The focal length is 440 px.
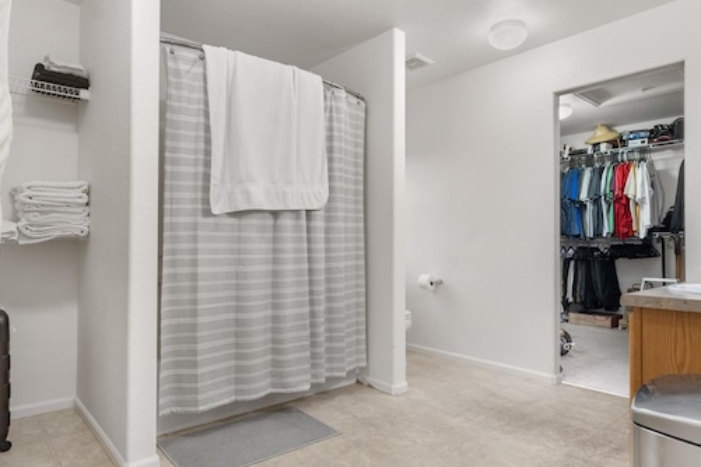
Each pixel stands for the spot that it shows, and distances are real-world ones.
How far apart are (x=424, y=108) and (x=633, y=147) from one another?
2225mm

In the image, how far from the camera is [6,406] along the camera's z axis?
6.63 feet

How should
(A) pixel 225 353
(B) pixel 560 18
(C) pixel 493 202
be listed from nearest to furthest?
(A) pixel 225 353
(B) pixel 560 18
(C) pixel 493 202

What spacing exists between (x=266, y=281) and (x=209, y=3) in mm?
1656

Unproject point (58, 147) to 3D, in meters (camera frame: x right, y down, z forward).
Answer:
(-1.66, -0.49, 2.56)

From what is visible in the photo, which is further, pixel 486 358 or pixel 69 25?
pixel 486 358

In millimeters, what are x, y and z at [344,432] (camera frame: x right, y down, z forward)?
(-27, 1010, 2216)

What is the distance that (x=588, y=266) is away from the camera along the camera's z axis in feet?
17.0

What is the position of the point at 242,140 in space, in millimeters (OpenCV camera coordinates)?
(-547, -473, 2271)

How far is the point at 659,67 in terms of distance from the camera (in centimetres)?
259

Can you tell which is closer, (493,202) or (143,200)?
(143,200)

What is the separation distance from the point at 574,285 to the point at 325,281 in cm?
385

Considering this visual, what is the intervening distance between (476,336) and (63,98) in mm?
3162

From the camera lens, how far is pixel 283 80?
8.00 feet

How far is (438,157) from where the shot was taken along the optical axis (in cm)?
378

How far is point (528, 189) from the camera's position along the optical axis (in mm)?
3149

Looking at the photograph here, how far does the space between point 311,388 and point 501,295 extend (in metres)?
1.57

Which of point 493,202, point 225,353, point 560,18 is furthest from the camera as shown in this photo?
point 493,202

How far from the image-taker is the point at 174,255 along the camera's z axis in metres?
2.11

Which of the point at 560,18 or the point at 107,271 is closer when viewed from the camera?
the point at 107,271

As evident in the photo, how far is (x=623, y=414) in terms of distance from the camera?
242cm

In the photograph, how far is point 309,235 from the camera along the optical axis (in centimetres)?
262

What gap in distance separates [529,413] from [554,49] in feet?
7.88
